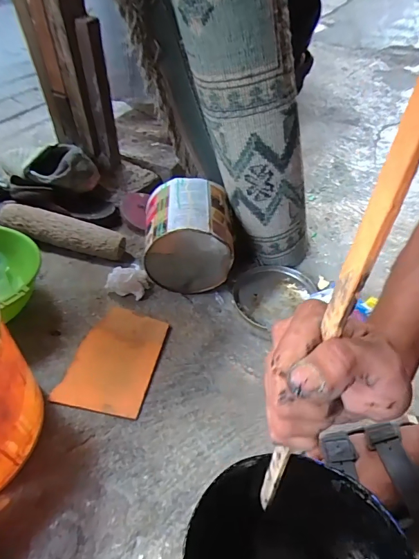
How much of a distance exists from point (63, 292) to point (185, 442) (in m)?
0.329

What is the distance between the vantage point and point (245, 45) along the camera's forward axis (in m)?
0.477

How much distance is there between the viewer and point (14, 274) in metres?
0.626

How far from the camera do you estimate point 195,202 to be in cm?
63.3

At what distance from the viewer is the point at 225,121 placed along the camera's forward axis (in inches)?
21.83

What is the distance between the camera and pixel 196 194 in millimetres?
647

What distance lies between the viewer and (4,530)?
399 millimetres

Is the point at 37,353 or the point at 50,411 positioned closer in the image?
the point at 50,411

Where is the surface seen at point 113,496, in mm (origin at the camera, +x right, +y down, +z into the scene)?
(-104, 236, 424)

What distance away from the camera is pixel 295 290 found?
2.322 feet

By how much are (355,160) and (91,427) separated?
2.930 ft

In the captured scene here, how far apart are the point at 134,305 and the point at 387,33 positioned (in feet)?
5.607

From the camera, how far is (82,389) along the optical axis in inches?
20.11

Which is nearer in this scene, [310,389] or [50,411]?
[310,389]

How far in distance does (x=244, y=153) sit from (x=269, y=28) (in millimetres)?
166

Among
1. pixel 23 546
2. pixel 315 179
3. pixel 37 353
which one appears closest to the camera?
pixel 23 546

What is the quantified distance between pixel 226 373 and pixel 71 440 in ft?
0.730

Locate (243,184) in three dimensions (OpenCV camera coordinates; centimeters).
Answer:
(5.5, -15.5, 62.3)

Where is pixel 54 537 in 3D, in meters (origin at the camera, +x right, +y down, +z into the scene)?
(-0.157, 0.262, 0.397)

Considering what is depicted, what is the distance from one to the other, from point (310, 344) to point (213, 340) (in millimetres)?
410

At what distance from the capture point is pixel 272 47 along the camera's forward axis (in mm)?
484

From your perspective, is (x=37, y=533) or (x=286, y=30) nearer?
(x=37, y=533)

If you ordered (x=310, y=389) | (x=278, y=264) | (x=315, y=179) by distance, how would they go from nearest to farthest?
(x=310, y=389)
(x=278, y=264)
(x=315, y=179)
